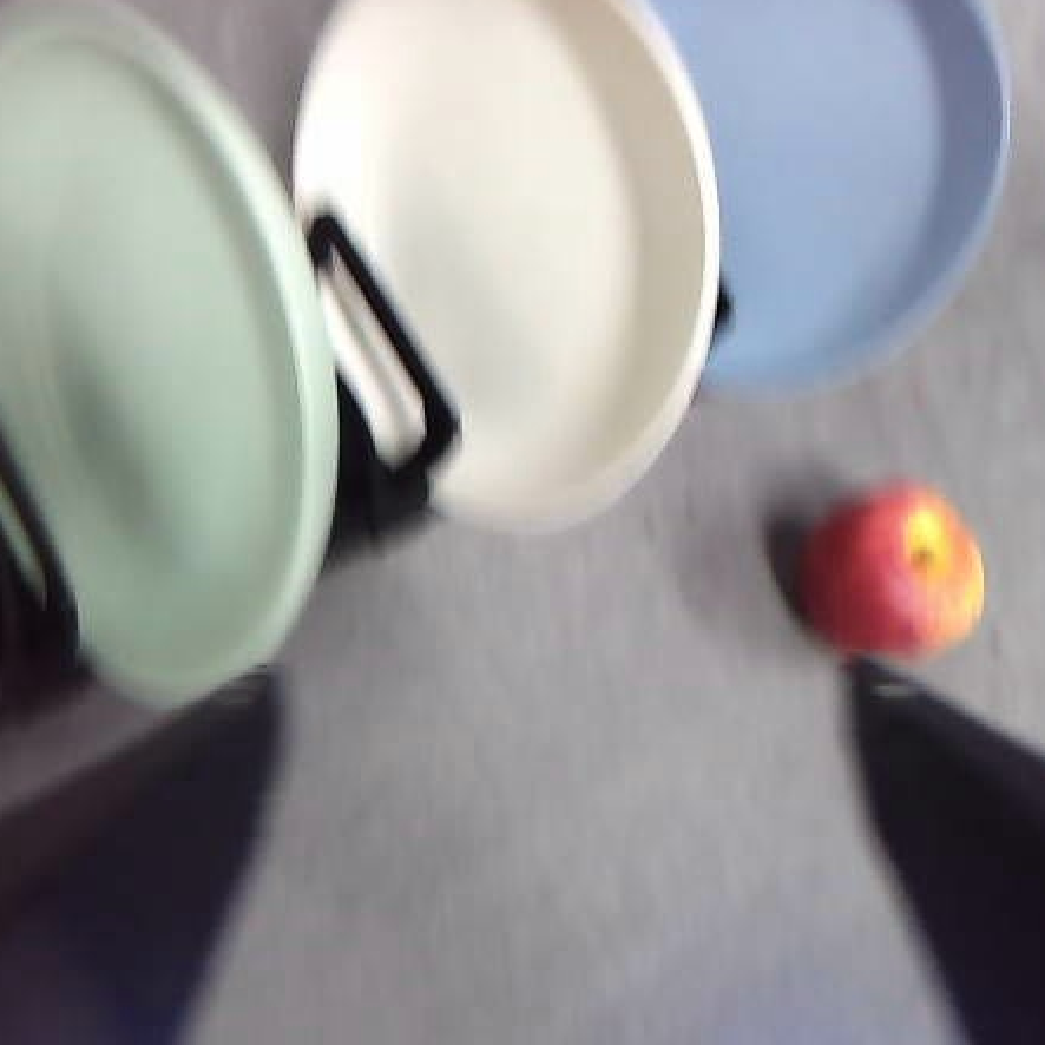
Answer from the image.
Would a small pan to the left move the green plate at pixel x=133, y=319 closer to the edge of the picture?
no

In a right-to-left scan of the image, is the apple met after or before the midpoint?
before

